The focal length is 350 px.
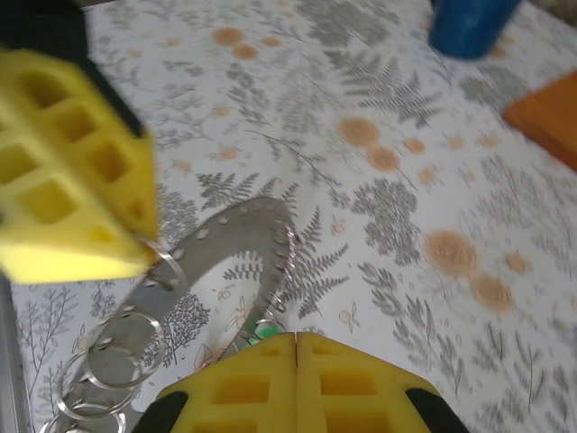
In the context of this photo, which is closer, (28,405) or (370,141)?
(28,405)

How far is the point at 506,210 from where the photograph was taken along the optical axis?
12.13 inches

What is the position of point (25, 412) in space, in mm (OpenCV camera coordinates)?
(-167, 124, 220)

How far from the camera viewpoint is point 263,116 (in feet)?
1.180

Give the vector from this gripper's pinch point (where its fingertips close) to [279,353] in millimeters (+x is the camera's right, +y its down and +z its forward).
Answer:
(-4, -5, -15)

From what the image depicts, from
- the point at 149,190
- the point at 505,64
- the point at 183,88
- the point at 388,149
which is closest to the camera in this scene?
the point at 149,190

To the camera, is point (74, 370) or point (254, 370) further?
point (74, 370)

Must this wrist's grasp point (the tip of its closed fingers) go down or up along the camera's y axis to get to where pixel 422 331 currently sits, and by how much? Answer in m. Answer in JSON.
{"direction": "down", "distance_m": 0.046}

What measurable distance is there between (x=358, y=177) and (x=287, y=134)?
8.3 cm

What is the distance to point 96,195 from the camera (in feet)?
0.302

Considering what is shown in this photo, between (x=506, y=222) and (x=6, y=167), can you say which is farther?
(x=506, y=222)

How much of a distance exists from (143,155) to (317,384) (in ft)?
0.256

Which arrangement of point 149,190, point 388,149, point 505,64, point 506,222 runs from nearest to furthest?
1. point 149,190
2. point 506,222
3. point 388,149
4. point 505,64

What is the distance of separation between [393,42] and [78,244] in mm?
458

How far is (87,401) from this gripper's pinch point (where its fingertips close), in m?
0.065

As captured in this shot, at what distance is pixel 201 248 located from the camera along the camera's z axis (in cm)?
12.3

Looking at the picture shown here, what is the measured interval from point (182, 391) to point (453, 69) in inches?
18.11

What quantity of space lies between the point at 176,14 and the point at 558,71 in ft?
1.589

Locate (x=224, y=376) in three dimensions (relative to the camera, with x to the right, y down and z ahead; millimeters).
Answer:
(-13, 32, 70)

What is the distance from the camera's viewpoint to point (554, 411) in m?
0.224

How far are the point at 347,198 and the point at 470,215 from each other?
0.107m

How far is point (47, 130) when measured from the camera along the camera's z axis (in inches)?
3.46

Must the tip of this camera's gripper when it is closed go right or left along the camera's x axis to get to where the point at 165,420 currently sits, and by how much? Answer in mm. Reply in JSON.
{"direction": "left", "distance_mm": 21}

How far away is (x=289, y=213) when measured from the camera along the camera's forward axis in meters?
0.298

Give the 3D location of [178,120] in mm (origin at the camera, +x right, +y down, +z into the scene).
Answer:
(-114, -96, 353)

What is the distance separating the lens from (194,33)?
435 millimetres

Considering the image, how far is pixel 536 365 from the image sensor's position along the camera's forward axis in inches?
9.41
